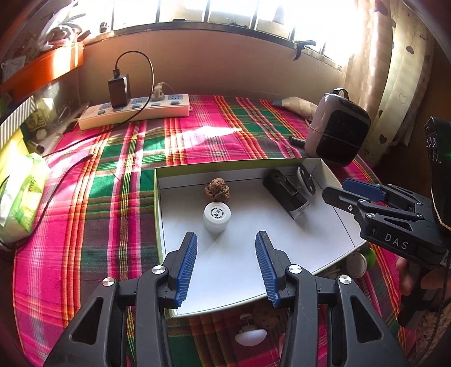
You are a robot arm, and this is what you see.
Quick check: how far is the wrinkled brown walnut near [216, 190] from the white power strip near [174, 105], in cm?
Approx. 23.2 centimeters.
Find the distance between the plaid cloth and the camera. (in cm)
Approx. 15.2 centimeters.
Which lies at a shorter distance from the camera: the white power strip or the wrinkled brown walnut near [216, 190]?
The wrinkled brown walnut.
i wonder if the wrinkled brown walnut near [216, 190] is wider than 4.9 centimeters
No.
